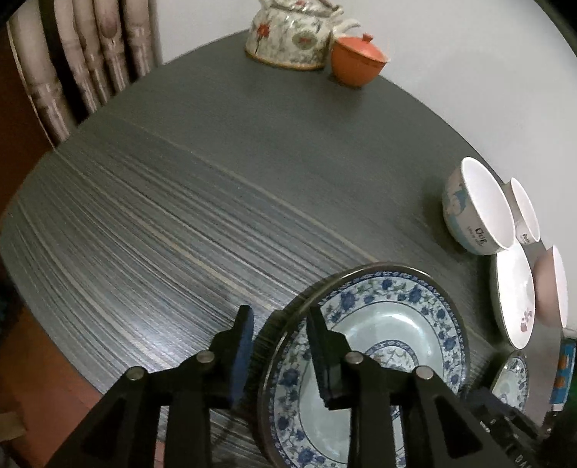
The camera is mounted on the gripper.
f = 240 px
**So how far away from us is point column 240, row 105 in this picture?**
Roughly 22.5 cm from the viewpoint.

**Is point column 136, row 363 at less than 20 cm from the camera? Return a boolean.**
True

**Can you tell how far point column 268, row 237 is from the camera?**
Its depth is about 17.3 cm.

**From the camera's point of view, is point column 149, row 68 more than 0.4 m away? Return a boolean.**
True

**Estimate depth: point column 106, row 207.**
Depth: 15.0 cm.

